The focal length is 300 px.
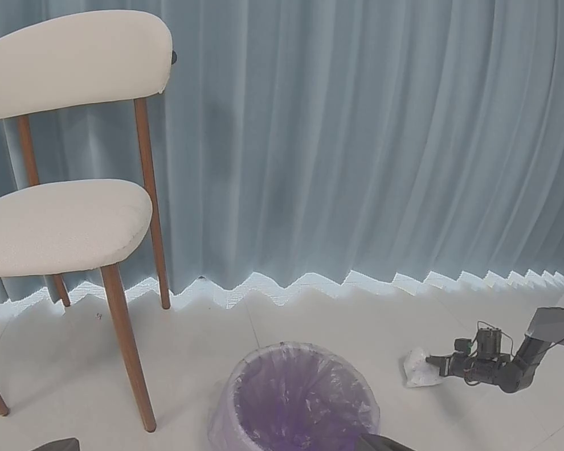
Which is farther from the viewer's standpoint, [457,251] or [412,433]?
[457,251]

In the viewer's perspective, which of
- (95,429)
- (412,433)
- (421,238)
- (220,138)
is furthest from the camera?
(421,238)

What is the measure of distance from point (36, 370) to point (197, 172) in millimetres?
714

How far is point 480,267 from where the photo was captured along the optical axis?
135.8 centimetres

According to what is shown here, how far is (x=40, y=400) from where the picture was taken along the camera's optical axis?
1.496 ft

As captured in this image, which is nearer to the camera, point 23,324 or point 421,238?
point 23,324

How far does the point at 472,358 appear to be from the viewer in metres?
0.601

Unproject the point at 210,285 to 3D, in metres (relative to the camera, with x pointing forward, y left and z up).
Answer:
(1.007, 0.250, -0.209)

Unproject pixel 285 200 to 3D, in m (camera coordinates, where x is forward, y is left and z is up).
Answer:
(0.919, -0.010, 0.077)

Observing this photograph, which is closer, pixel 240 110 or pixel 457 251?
pixel 240 110

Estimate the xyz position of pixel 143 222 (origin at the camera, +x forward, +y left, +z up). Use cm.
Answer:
(41.6, 20.5, 1.1)

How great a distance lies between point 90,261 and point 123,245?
48 mm

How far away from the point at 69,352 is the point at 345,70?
1.109 m

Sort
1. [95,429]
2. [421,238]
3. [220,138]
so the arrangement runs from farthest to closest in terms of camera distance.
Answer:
[421,238], [220,138], [95,429]

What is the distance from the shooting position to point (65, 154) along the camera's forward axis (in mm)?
673

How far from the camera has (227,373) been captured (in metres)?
0.669

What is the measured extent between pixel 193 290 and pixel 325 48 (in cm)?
82.6

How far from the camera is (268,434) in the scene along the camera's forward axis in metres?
0.437

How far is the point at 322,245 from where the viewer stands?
1.080m

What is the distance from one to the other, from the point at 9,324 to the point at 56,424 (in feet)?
1.472

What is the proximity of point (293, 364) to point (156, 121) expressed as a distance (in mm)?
625

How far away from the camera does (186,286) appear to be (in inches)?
36.00

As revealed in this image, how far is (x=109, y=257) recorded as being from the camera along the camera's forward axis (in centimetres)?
32.4
